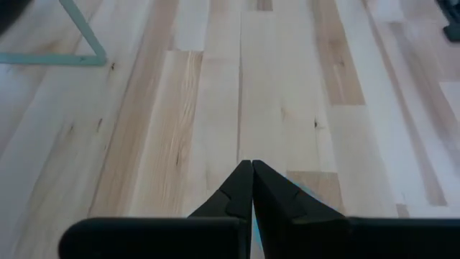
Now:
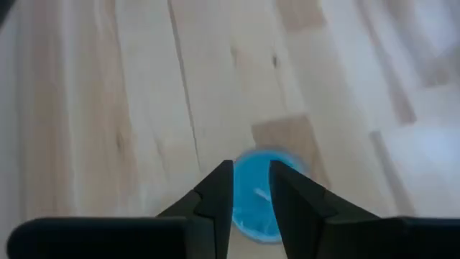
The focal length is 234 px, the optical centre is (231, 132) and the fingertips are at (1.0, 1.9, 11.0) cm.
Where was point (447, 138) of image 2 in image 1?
out of view
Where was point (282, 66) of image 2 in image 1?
[322, 130]
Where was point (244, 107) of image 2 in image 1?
[283, 155]
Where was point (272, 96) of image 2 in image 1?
[309, 152]
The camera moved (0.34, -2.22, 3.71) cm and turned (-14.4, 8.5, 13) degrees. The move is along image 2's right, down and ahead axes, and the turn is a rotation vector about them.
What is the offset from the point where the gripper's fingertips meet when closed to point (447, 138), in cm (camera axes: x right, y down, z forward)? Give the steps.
Same point in image 1: out of view, so can't triangulate
Estimated depth ≈ 19.5 cm
Right of the camera ≈ 18.3 cm
Down from the camera ≈ 0.5 cm
Offset = (right, down, depth) − fingertips = (18.3, 0.5, 19.5) − (1.0, 1.9, 11.0) = (17.3, -1.4, 8.5) cm
If I closed now, would that point be between the fingertips? no
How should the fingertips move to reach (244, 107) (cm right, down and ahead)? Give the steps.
Same point in image 1: (283, 155)
Lens distortion: small
Corrected for the turn = (283, 155) rotated by (14.4, -8.5, -13) degrees = (245, 88)
Parallax in y = 88 − 107 = -19 px
Pixels from centre = 88 − 132 = -44 px
Depth = (focal length × move down − pixels from centre × move ahead) ÷ parallax = (234 × (-2.22) − (-44) × 3.71) ÷ (-19) = (-519.48 − (-163.24)) ÷ (-19) = -356.24 ÷ (-19) = 18.7 cm
Right of the camera = (x − centre x) × depth ÷ focal length = (244 − 231) × 18.7 ÷ 234 = 1.0 cm
Down from the camera = (y − centre y) × depth ÷ focal length = (107 − 132) × 18.7 ÷ 234 = -2.0 cm
Offset = (right, down, depth) − fingertips = (1.0, -2.0, 18.7) − (1.0, 1.9, 11.0) = (0.0, -3.9, 7.7) cm
If I closed now, would that point be between the fingertips? no
